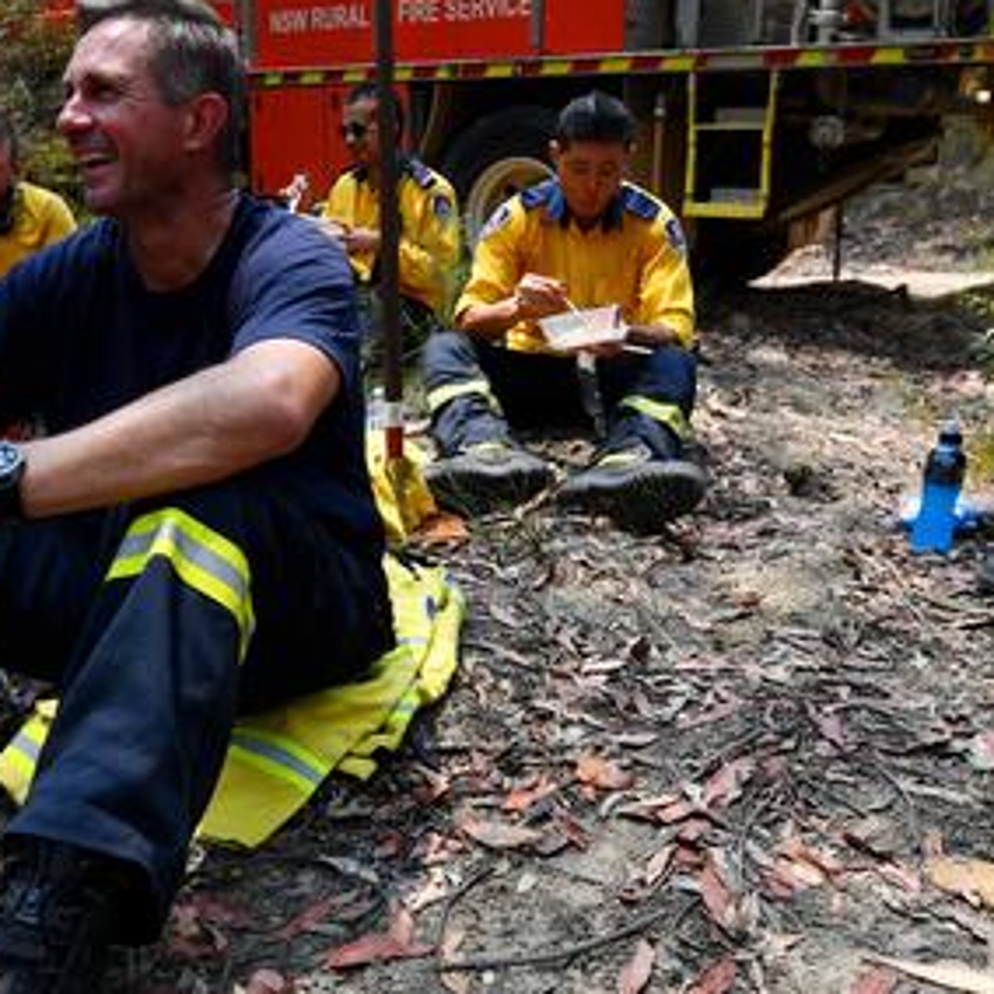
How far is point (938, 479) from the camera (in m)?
3.465
